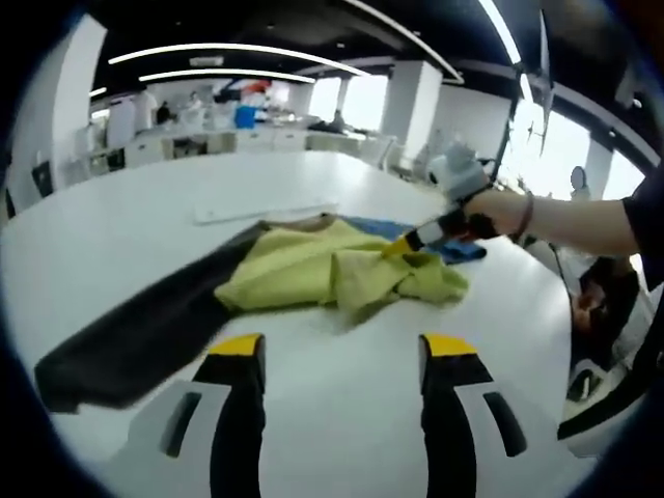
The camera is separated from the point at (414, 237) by 27.4 centimetres.
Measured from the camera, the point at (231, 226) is 32.8 centimetres away.
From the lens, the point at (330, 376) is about 16.0 centimetres away.
